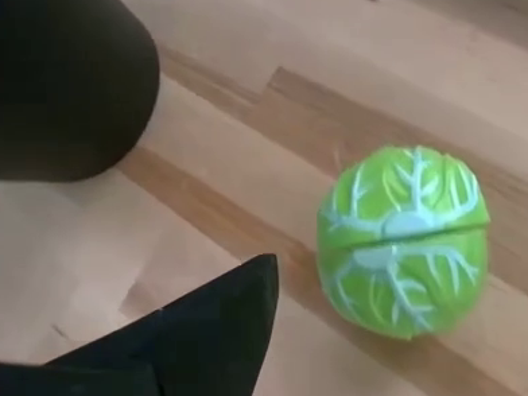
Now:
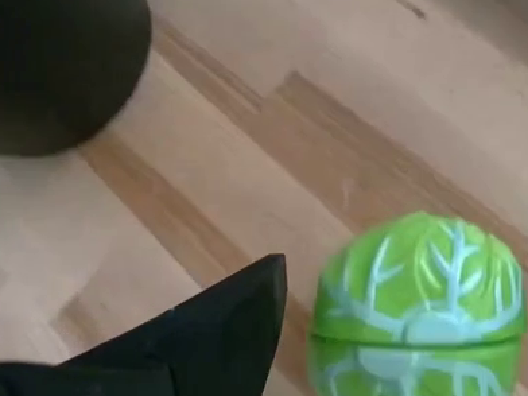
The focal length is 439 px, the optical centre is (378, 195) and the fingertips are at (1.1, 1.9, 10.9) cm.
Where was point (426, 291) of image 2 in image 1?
[395, 198]
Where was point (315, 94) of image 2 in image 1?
[301, 83]
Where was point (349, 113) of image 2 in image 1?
[331, 93]
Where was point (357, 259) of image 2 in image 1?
[340, 185]
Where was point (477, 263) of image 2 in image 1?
[434, 172]
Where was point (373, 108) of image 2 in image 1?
[348, 83]
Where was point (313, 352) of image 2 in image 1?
[321, 267]
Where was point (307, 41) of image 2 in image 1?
[285, 40]
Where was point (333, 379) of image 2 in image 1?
[339, 281]
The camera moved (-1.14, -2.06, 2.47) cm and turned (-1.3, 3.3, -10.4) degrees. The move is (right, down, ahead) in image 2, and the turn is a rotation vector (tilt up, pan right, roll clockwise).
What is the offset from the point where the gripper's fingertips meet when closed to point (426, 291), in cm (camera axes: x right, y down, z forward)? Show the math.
In image 1: (395, 198)
Lens distortion: small
Corrected for the turn = (395, 198) rotated by (1.3, -3.3, 10.4) degrees = (370, 189)
Parallax in y = 189 - 291 = -102 px
Pixels from centre = 189 - 195 = -6 px
Depth = (focal length * move down - pixels from centre * move ahead) / parallax = (439 * (-2.06) - (-6) * 2.47) / (-102) = (-904.34 - (-14.82)) / (-102) = -889.52 / (-102) = 8.7 cm
Right of the camera = (x - centre x) * depth / focal length = (426 - 378) * 8.7 / 439 = 1.0 cm
Down from the camera = (y - centre y) * depth / focal length = (291 - 195) * 8.7 / 439 = 1.9 cm
Offset = (right, down, depth) - fingertips = (1.0, 1.9, 8.7) - (1.1, 1.9, 10.9) = (-0.1, 0.0, -2.2) cm
If I closed now, would that point be between the fingertips? yes
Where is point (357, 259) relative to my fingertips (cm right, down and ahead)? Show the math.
In image 1: (340, 185)
Lens distortion: small
Corrected for the turn = (340, 185) rotated by (1.3, -3.3, 10.4) degrees = (318, 166)
Parallax in y = 166 - 259 = -93 px
Pixels from centre = 166 - 195 = -29 px
Depth = (focal length * move down - pixels from centre * move ahead) / parallax = (439 * (-2.06) - (-29) * 2.47) / (-93) = (-904.34 - (-71.63)) / (-93) = -832.71 / (-93) = 9.0 cm
Right of the camera = (x - centre x) * depth / focal length = (357 - 378) * 9.0 / 439 = -0.4 cm
Down from the camera = (y - centre y) * depth / focal length = (259 - 195) * 9.0 / 439 = 1.3 cm
Offset = (right, down, depth) - fingertips = (-0.4, 1.3, 9.0) - (1.1, 1.9, 10.9) = (-1.5, -0.6, -1.9) cm
If I closed now, would that point be between the fingertips? maybe
